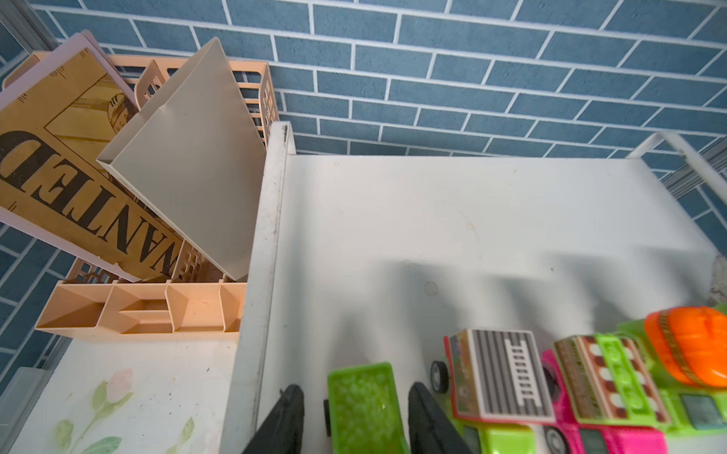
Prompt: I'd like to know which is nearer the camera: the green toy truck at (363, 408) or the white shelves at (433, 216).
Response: green toy truck

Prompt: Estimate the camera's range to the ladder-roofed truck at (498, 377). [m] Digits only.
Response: 0.091

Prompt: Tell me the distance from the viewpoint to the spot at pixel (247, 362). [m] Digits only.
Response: 0.103

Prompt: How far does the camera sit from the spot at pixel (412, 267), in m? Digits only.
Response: 0.152

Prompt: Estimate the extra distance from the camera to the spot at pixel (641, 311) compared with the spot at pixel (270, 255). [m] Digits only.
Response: 0.021

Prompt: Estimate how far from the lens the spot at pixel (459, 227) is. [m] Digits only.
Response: 0.168

